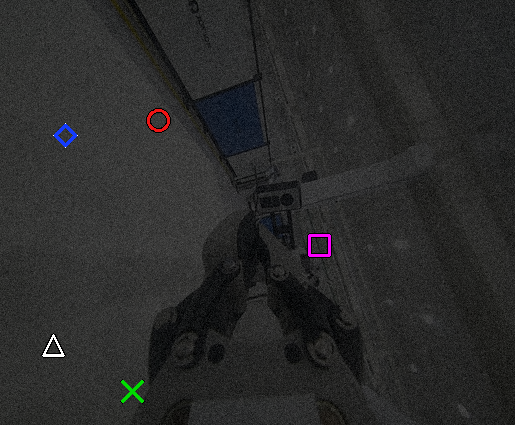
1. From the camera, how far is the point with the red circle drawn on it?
396 millimeters.
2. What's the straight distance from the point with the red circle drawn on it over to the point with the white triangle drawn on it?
418 millimeters.
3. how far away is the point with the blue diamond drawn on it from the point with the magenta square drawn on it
5475 millimeters.
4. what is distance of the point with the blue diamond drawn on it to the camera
189 millimeters.
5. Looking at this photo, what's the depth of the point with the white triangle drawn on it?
135 millimeters.
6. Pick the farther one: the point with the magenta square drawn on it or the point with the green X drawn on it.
The point with the magenta square drawn on it.
